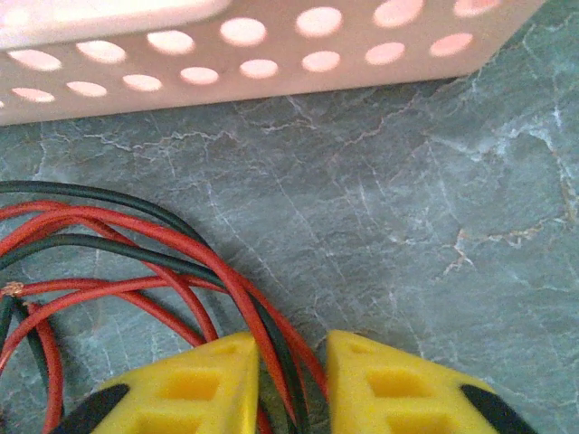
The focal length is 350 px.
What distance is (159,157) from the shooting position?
10.9cm

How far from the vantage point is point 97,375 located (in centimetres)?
10.5

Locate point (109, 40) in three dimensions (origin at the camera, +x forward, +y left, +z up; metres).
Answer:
(0.065, 0.034, 0.032)

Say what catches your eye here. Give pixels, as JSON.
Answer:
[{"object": "cables", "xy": [181, 240]}]

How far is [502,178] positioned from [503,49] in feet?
0.12

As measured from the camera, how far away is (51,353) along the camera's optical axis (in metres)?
0.10

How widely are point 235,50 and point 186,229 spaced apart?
52mm

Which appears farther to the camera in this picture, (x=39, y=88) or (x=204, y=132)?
(x=204, y=132)

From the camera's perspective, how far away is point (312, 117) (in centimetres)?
10.5

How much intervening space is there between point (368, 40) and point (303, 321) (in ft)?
0.24

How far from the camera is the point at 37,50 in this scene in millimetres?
67

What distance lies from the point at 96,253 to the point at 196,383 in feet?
0.20

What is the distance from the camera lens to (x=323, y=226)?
0.333ft

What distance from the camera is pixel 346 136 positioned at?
0.338ft

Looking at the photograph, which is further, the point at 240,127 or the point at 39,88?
the point at 240,127

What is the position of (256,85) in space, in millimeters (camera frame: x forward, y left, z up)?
(93, 10, 34)

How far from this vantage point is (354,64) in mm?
85
